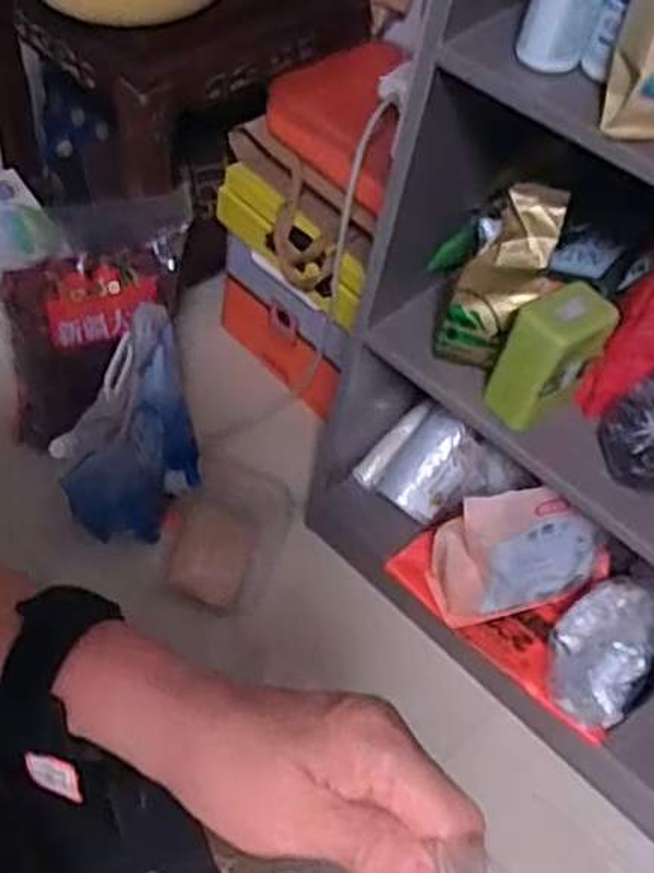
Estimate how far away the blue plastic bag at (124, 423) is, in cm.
118.0
